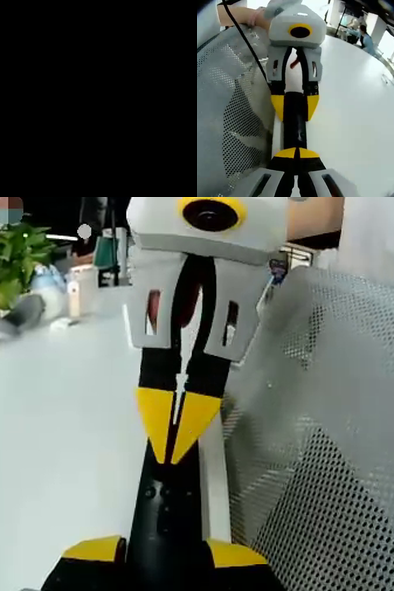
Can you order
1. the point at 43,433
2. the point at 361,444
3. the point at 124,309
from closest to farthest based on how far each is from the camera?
the point at 361,444, the point at 43,433, the point at 124,309

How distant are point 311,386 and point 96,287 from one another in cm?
56.9

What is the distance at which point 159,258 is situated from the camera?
0.399ft

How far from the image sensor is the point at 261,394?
0.234 metres

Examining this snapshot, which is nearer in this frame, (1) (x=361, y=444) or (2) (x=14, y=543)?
(2) (x=14, y=543)

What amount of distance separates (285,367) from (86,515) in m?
0.201

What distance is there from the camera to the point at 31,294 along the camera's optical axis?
0.499 m

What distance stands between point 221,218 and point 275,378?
16.4 cm

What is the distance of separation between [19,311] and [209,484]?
24.62 inches

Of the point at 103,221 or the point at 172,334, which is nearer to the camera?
the point at 172,334

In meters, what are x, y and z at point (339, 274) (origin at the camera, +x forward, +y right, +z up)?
(0.176, 0.129, 0.108)

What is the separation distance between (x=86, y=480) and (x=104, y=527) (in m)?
0.041

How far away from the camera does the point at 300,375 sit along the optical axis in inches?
7.90

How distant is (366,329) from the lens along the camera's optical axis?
0.479ft

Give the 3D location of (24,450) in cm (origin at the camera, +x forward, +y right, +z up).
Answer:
(16.5, -14.3, -4.4)

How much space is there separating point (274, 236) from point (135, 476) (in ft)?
0.548

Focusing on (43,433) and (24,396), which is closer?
(43,433)

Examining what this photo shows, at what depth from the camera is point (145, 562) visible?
0.087 metres

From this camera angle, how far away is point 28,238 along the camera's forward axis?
44.5 centimetres

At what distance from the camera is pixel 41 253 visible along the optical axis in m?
0.469

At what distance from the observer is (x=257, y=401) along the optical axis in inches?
9.23

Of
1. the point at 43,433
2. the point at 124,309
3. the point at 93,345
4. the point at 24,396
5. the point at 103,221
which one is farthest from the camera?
the point at 103,221

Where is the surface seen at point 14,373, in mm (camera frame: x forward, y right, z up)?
(287, -261, 36)
